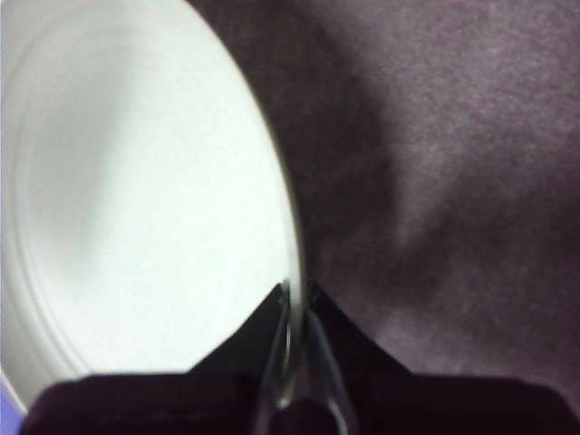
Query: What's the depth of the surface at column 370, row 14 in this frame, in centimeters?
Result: 12.7 centimeters from the camera.
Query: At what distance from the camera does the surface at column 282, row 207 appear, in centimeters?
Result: Its depth is about 12.0 centimeters.
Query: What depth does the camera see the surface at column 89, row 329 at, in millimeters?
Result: About 184 millimeters from the camera.
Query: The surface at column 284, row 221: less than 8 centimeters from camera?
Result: No.
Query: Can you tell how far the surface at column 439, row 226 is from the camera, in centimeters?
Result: 12.3 centimeters, roughly.
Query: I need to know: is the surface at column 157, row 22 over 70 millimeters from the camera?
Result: Yes.
